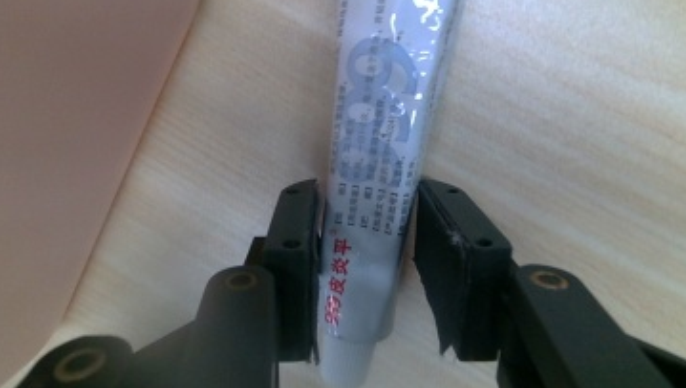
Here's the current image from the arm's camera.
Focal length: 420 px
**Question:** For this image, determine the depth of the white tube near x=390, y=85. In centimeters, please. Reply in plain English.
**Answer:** The camera is separated from the white tube near x=390, y=85 by 7.8 cm.

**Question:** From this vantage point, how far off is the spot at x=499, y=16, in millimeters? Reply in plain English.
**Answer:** The depth of the spot at x=499, y=16 is 95 mm.

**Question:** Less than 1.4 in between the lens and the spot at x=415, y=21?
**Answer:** no

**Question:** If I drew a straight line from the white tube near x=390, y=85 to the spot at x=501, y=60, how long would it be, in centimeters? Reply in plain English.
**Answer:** Between the white tube near x=390, y=85 and the spot at x=501, y=60, the distance is 3.6 cm.

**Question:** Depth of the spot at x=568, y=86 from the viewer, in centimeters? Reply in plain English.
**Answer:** The distance from the camera to the spot at x=568, y=86 is 9.8 cm.

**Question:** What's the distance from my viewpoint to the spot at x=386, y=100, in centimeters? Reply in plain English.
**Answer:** Seen from the camera, the spot at x=386, y=100 lies at a depth of 7.9 cm.

